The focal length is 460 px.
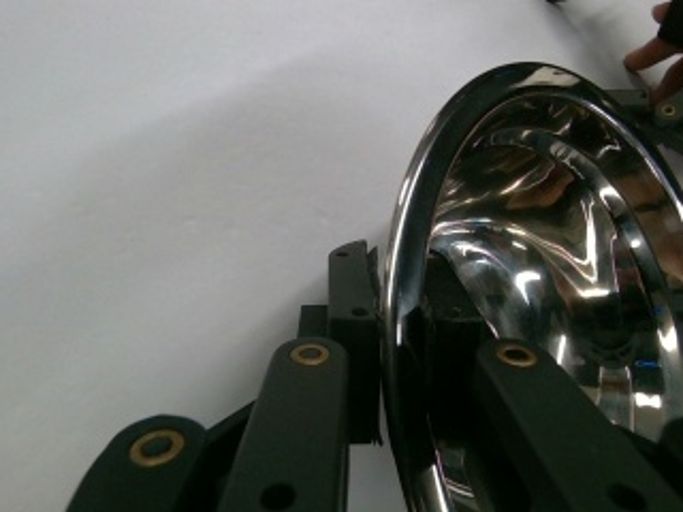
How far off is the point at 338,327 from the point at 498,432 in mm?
30

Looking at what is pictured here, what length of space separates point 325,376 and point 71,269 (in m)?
0.088

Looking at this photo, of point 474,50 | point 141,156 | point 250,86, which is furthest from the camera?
point 474,50

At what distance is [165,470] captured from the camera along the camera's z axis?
0.053 metres

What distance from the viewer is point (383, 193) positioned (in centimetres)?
17.4

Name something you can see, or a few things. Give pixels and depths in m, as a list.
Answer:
- bowl (577,265): 0.167 m

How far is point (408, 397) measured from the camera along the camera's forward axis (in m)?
0.077

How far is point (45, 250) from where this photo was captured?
120 millimetres

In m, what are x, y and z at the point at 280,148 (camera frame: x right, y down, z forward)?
(-0.021, -0.037, 0.158)

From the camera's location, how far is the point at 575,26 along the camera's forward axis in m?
0.261

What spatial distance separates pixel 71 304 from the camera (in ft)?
0.393

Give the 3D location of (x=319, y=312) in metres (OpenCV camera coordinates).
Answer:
(-0.005, 0.012, 0.096)

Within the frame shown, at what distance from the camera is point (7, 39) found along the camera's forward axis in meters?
0.126

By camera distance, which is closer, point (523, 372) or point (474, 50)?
point (523, 372)

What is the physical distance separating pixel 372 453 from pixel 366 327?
85 millimetres

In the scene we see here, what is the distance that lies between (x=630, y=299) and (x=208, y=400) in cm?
14.7

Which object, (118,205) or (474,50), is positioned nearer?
(118,205)

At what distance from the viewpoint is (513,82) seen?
0.364 ft
